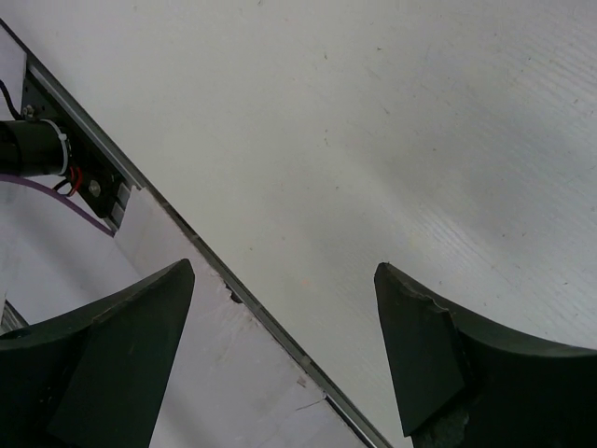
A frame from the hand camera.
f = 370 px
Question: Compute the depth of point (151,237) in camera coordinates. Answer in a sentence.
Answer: Point (151,237) sits 39.7 cm from the camera.

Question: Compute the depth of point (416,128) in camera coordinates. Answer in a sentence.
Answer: Point (416,128) sits 22.6 cm from the camera.

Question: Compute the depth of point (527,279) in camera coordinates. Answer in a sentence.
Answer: Point (527,279) sits 21.3 cm from the camera.

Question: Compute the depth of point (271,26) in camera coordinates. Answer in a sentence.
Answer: Point (271,26) sits 26.2 cm from the camera.

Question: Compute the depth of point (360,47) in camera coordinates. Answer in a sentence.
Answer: Point (360,47) sits 23.2 cm from the camera.

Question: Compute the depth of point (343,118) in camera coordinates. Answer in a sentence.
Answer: Point (343,118) sits 25.0 cm from the camera.

